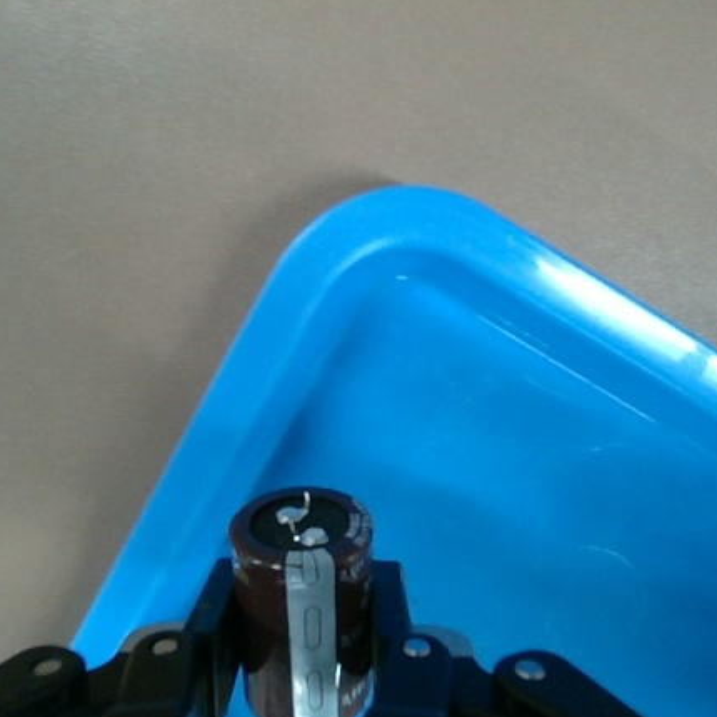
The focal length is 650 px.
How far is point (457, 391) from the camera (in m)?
0.19
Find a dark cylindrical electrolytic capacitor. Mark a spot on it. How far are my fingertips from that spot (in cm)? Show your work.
Where the fingertips would meet: at (306, 619), depth ~ 16.4 cm
Dark cylindrical electrolytic capacitor: at (299, 539), depth ~ 13.2 cm
Forward = object depth - fingertip depth = 13.2 - 16.4 = -3.2 cm
Right of the fingertips ~ 0.1 cm
Down from the fingertips ~ -2.9 cm
Total distance = sqrt(forward**2 + right**2 + down**2) = sqrt((-3.2)**2 + 0.1**2 + (-2.9)**2) = 4.3 cm
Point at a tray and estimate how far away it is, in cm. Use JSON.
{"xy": [592, 492], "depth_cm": 19.3}
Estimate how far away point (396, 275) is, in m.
0.18
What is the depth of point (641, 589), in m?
0.20
